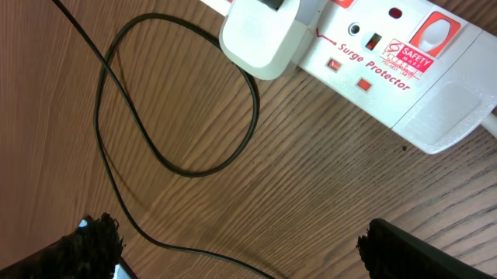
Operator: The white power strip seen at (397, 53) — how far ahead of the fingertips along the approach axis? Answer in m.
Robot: about 0.075 m
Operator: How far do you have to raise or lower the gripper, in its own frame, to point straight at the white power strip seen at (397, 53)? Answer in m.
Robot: 0.056 m up
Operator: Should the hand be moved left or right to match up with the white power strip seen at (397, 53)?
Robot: right
